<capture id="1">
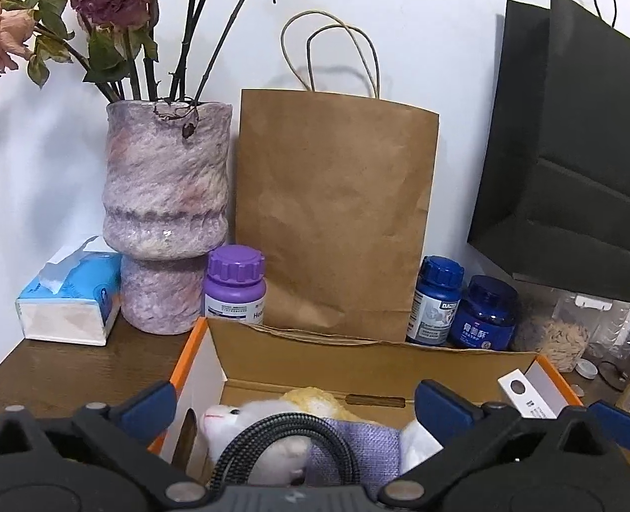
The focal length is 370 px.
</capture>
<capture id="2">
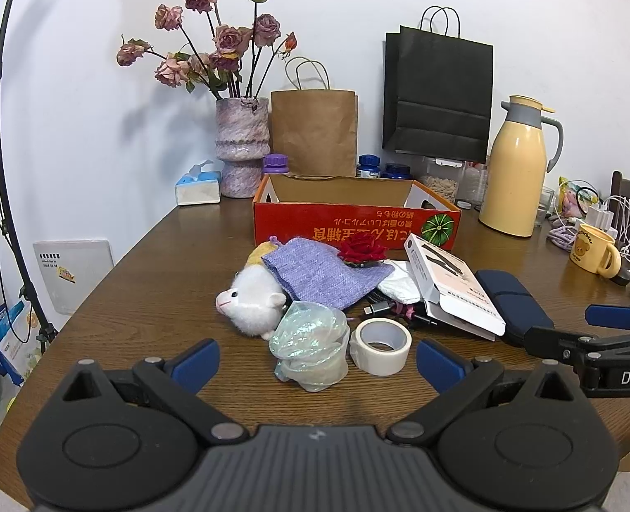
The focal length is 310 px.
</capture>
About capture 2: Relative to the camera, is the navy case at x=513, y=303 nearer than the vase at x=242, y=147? yes
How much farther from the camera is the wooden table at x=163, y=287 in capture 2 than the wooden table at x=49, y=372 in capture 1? 77 mm
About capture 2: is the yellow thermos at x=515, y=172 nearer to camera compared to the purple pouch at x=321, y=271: no
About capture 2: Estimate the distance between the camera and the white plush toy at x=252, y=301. 263 mm
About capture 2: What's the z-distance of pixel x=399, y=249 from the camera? 470 mm
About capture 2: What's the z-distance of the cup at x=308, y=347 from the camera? 210 mm
